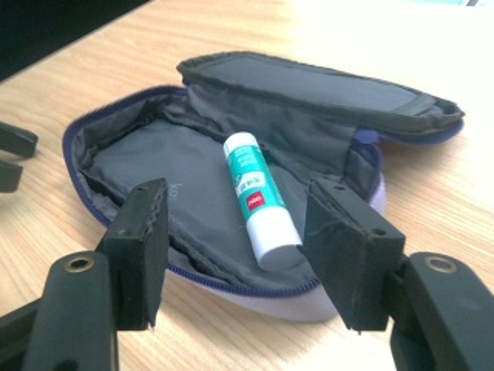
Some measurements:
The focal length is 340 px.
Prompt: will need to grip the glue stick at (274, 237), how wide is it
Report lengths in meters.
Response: about 0.023 meters

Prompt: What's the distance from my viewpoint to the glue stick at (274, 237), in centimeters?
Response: about 17.3 centimeters

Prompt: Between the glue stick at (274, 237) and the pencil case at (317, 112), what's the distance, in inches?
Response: about 3.8 inches

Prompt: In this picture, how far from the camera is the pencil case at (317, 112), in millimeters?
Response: about 220 millimeters

